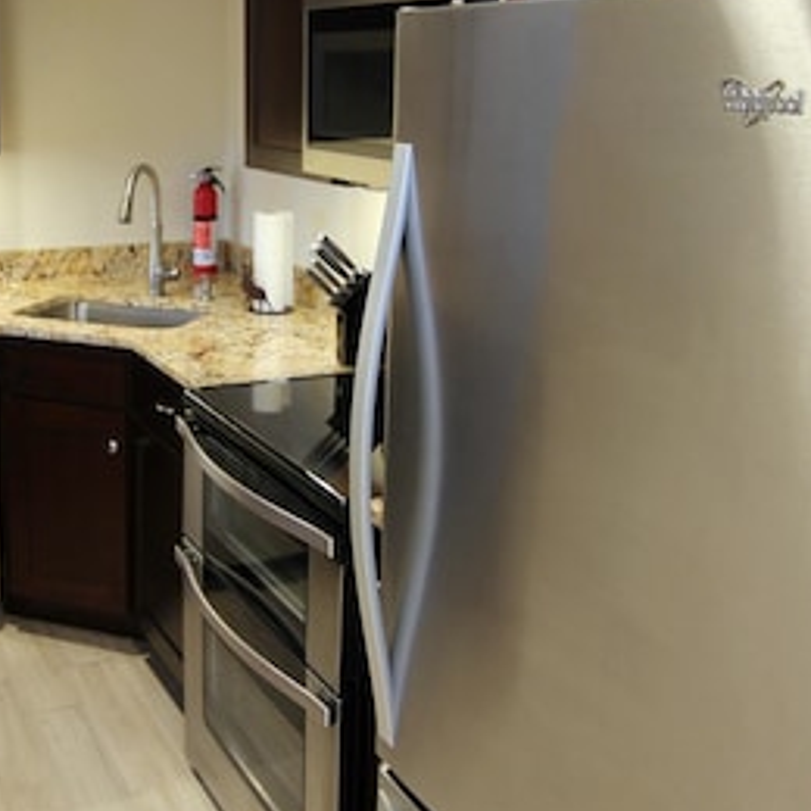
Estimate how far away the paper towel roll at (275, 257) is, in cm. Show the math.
Edge pixels: (272, 212), (272, 315)
Physical span ≈ 30.5 cm
Span in pixels = 315 − 212 = 103 px
Focal length ≈ 1210 px
Distance = focal length × physical span ÷ span in pixels = 1210 × 30.5 ÷ 103 = 358.3 cm
